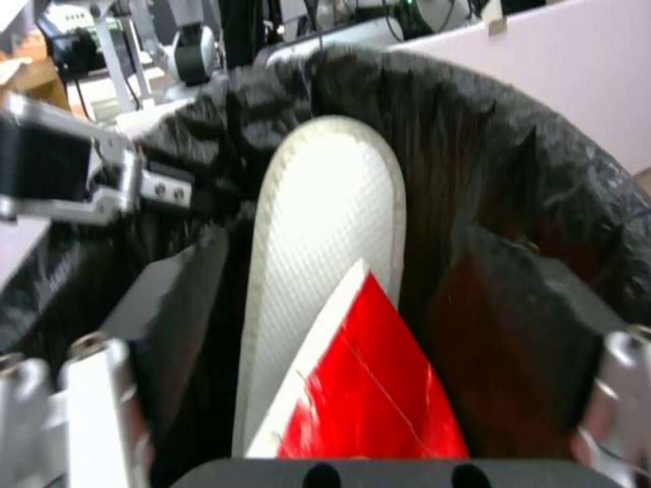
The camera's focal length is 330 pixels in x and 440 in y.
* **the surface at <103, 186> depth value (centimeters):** 18.5
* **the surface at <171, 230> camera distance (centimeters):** 21.6
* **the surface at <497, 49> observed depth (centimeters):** 66.4
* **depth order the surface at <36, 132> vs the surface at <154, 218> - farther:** surface at <154, 218>
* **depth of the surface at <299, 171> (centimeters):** 20.4
